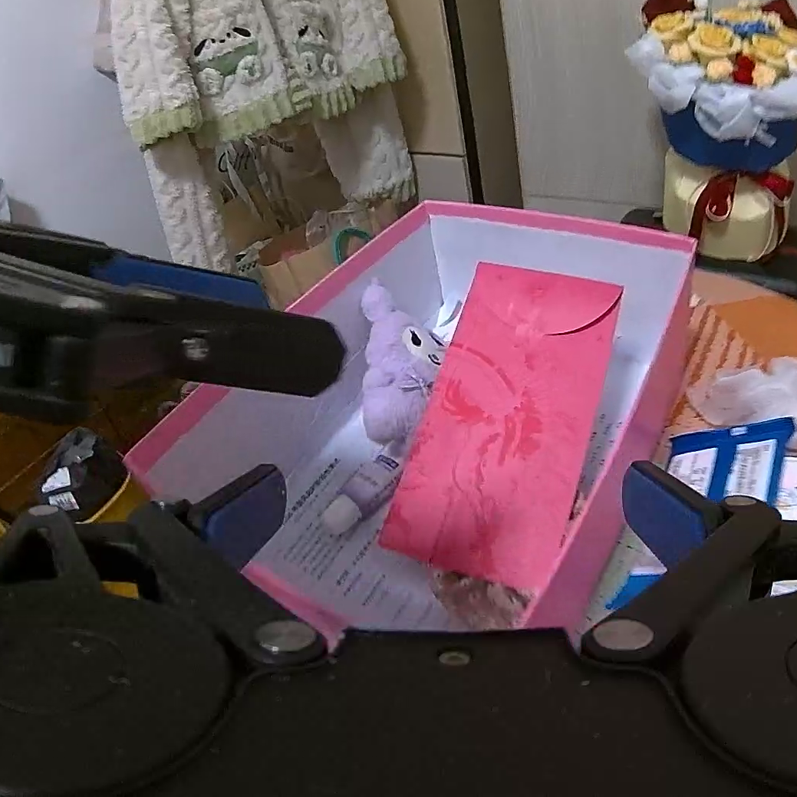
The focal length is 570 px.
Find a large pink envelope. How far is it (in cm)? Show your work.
Location: (507, 414)
Edges: (428, 399), (589, 445)
Size in pixels = √((589 − 428)² + (445 − 399)²) = 167 px
Physical size ≈ 9.1 cm
Distance = focal length × physical size ÷ size in pixels = 570 × 9.1 ÷ 167 = 31.1 cm
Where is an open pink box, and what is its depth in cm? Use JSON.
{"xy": [664, 337], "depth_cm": 27.0}
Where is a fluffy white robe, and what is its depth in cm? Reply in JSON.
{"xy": [246, 15], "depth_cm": 81.9}
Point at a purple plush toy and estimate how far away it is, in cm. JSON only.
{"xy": [396, 368], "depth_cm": 35.2}
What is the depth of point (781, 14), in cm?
58.6
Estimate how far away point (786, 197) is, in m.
0.676
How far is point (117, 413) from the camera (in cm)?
112.9
